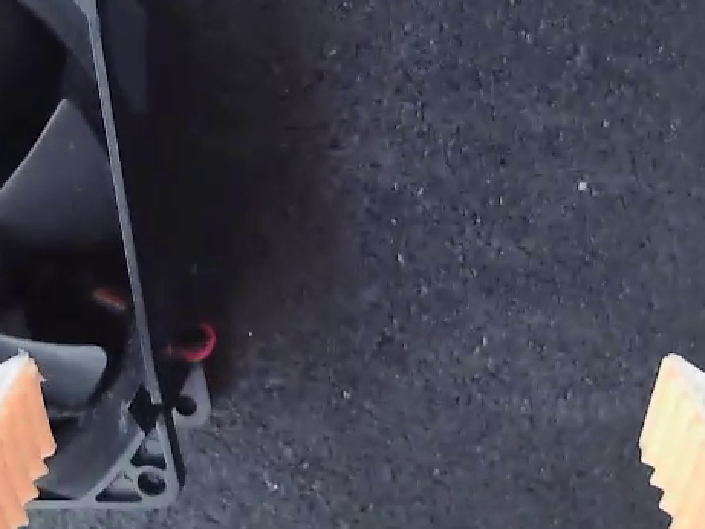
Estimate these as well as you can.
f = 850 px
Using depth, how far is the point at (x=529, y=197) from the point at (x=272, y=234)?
It's about 4.5 cm.

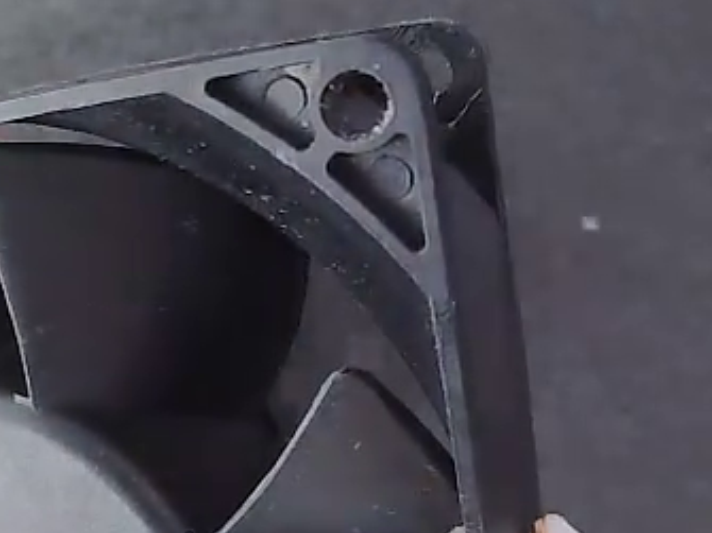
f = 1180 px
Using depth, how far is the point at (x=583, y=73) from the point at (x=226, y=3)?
It's about 11.3 cm.

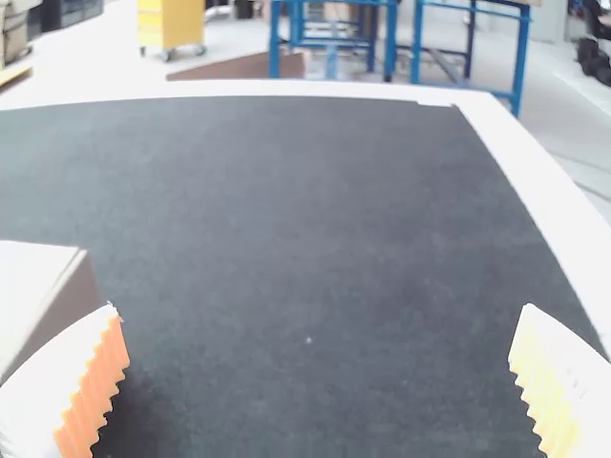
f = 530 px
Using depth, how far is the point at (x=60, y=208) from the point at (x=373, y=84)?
It's about 70.7 cm.

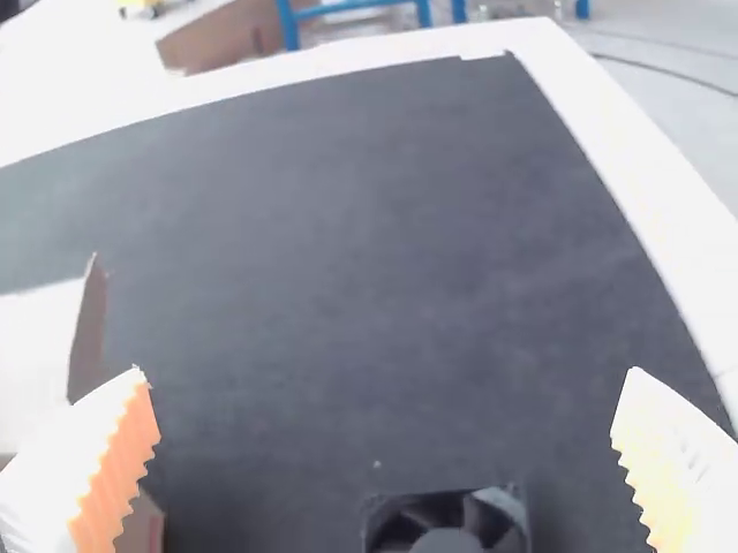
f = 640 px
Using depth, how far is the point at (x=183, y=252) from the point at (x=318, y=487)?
It's about 31.4 cm.

